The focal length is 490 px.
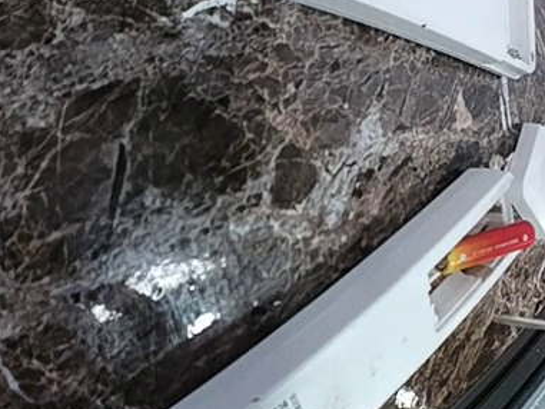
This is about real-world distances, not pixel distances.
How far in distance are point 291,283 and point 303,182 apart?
0.03 m

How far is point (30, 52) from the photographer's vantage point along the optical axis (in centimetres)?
9.1

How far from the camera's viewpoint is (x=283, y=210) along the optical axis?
0.436 ft

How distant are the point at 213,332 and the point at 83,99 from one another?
6.7cm

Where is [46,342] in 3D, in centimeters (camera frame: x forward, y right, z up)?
(10.0, -5.0, -3.1)

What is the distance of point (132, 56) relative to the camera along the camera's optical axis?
0.341ft

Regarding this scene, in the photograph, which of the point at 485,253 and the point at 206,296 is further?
the point at 485,253

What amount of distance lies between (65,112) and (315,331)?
3.23 inches

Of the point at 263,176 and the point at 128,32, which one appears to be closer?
the point at 128,32

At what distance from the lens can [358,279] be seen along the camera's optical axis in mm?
141

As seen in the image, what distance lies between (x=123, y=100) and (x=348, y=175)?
0.231 ft

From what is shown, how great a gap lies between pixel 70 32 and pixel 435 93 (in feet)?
0.41

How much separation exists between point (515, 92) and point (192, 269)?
0.17 m

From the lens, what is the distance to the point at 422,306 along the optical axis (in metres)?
0.14

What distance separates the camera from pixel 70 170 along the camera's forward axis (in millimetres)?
99

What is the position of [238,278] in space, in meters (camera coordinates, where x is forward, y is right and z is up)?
(0.127, -0.009, -0.019)

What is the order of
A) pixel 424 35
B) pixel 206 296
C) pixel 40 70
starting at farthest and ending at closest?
pixel 424 35
pixel 206 296
pixel 40 70

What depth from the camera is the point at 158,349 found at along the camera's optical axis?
116 millimetres

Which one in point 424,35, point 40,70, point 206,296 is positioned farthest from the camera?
point 424,35

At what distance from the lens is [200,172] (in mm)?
117

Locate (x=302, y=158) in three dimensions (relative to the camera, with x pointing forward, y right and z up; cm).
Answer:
(13.4, 0.8, 1.3)

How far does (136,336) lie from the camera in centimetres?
11.2

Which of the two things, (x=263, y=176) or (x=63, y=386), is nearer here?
(x=63, y=386)
